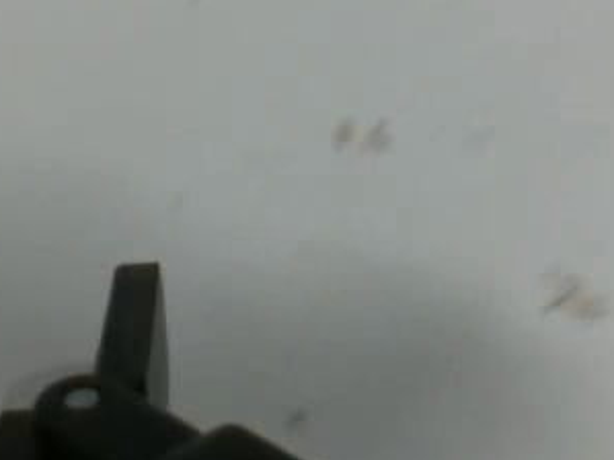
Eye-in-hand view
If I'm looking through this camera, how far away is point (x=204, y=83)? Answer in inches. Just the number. 13.0
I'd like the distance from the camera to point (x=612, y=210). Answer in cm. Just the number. 31.1
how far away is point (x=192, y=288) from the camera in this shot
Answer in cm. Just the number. 32.3
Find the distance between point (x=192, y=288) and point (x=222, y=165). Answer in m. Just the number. 0.033
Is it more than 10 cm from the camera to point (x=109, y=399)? Yes
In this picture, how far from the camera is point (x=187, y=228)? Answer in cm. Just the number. 32.6
